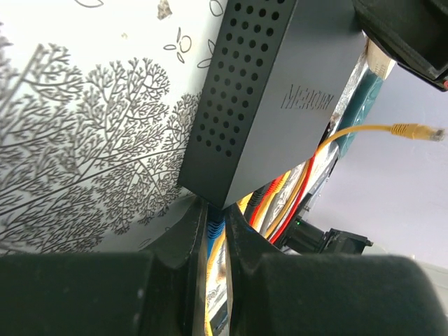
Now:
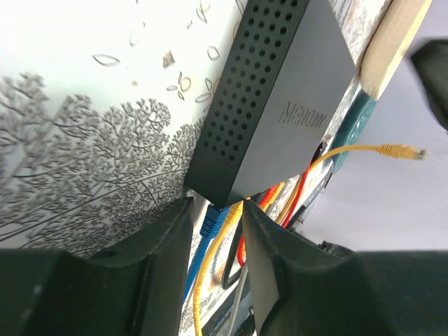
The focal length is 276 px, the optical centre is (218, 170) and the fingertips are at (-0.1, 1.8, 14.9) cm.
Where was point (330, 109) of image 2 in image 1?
[337, 89]
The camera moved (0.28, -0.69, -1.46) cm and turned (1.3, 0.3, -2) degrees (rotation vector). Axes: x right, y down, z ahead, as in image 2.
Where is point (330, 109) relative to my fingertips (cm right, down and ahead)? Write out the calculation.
In image 1: (337, 89)
Lens distortion: small
With the camera's turn undone = (337, 89) rotated by (-1.3, -0.3, 2) degrees = (337, 100)
Shift in y = 100 − 109 = -9 px, too small to triangulate
Depth by eye ≈ 21.7 cm
Right of the camera = (x − centre x) × depth / focal length = (330 − 218) × 21.7 / 276 = 8.8 cm
Down from the camera = (y − centre y) × depth / focal length = (109 − 170) × 21.7 / 276 = -4.8 cm
Offset = (right, down, depth) − fingertips = (8.8, -4.8, 21.7) − (-0.1, 1.8, 14.9) = (8.9, -6.6, 6.8) cm
Is that point where the fingertips would close? no
